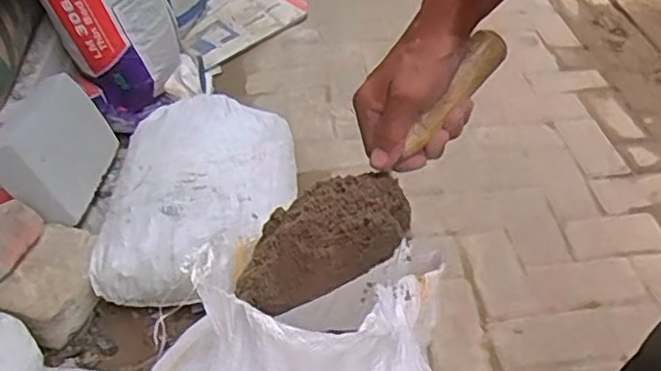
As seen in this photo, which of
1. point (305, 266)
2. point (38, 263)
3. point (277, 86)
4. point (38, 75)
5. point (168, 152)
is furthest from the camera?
point (277, 86)

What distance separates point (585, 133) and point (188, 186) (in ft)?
2.987

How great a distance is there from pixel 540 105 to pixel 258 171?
0.734 meters

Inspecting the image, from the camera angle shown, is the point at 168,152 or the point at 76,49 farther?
the point at 76,49

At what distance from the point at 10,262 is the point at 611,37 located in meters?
1.603

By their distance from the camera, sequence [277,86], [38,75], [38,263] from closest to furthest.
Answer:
1. [38,263]
2. [38,75]
3. [277,86]

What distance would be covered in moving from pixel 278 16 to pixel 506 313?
1.061 metres

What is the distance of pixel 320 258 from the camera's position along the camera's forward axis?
445 millimetres

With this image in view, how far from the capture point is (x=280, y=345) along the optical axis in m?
0.434

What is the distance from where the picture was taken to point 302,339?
0.431 meters

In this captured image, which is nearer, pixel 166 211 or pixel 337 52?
pixel 166 211

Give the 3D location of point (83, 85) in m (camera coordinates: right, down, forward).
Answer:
(-0.541, -0.220, 1.400)

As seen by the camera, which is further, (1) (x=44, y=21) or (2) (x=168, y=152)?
(1) (x=44, y=21)

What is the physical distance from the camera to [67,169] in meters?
1.233

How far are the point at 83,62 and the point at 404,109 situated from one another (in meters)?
1.108

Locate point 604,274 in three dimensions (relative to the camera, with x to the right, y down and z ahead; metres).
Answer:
(0.506, 0.164, 1.180)

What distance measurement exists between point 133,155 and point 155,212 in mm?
154

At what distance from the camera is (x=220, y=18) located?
1.757 meters

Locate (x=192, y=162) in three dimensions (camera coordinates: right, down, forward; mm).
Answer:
(-253, -42, 1166)

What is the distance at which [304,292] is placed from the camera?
47.1 centimetres

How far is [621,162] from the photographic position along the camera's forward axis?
1383mm

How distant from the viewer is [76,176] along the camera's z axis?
125.2cm

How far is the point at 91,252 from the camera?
1078 millimetres
